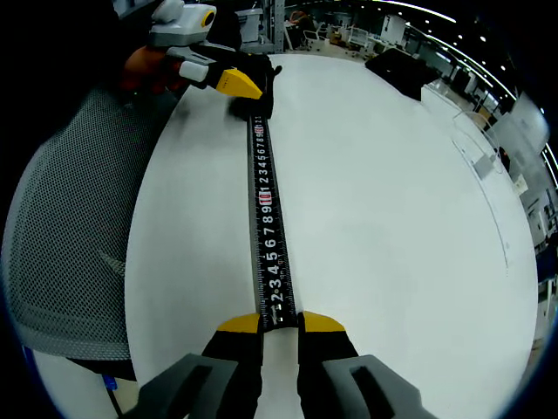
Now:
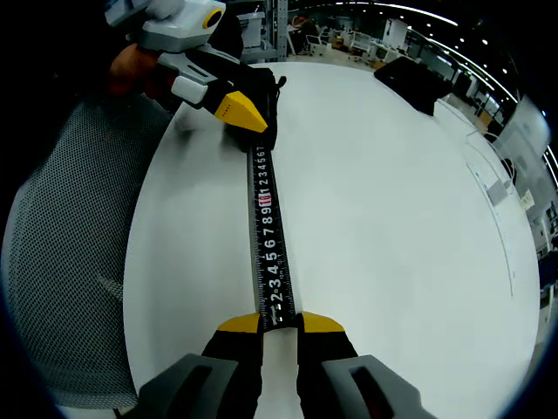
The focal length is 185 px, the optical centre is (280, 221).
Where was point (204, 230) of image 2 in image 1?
[208, 180]
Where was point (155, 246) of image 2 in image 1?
[162, 198]
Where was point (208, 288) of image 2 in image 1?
[209, 226]
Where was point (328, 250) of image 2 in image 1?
[316, 194]
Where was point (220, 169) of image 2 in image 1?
[223, 136]
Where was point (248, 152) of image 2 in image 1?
[248, 123]
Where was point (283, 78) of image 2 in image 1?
[280, 67]
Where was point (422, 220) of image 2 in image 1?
[404, 178]
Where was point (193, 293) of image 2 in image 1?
[195, 232]
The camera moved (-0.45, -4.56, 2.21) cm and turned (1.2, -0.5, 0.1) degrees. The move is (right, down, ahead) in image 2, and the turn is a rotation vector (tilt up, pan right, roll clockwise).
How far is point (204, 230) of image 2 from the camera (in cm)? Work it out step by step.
In image 1: (208, 180)
Lens distortion: too large to triangulate
Depth by eye: about 15.7 cm
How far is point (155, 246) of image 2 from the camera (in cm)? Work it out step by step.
In image 1: (162, 198)
Lens distortion: too large to triangulate
Depth by eye: about 14.9 cm
